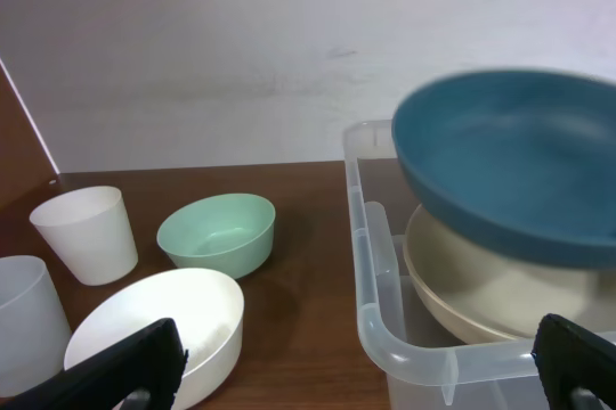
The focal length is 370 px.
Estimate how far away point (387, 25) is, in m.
0.533
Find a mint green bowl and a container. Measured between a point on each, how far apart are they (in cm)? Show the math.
Mint green bowl: pixel (216, 235), depth ≈ 43.3 cm
Container: pixel (413, 358), depth ≈ 13.8 cm
Difference in the image plane ≈ 19.2 cm
Depth difference = 43.3 - 13.8 = 29.5 cm
Total distance = √(difference in the image plane² + depth difference²) = √(19.2² + 29.5²) = 35.2 cm
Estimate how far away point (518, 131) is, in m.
0.285
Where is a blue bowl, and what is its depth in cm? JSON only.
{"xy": [494, 136], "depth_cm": 28.3}
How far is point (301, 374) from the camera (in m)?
0.278
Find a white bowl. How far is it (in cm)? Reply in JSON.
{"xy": [193, 295], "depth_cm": 31.5}
